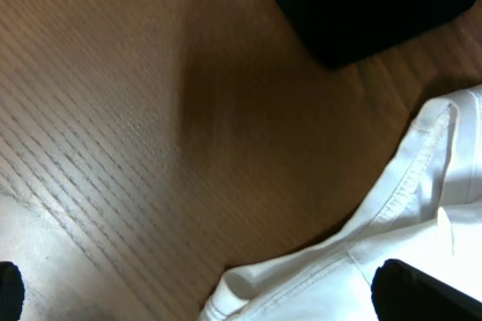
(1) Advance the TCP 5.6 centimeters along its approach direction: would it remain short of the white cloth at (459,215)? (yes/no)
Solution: yes
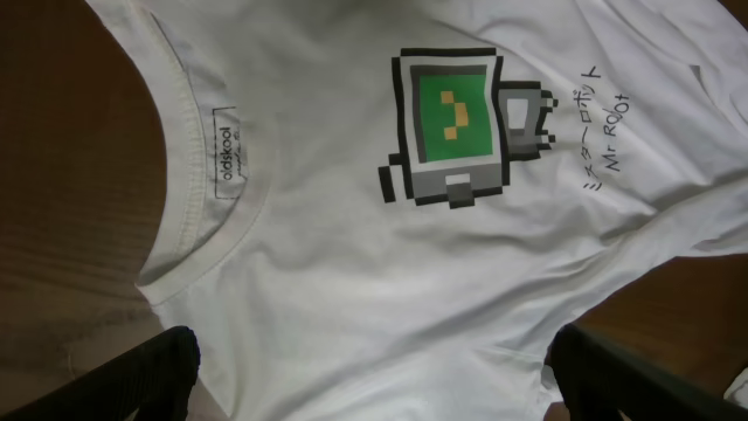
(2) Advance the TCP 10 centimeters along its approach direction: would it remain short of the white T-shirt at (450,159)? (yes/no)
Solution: yes
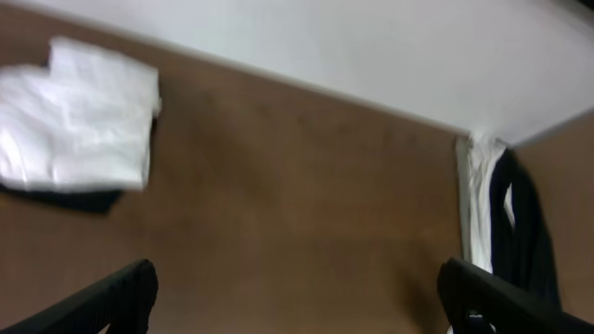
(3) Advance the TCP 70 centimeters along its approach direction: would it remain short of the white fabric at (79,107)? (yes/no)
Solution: no
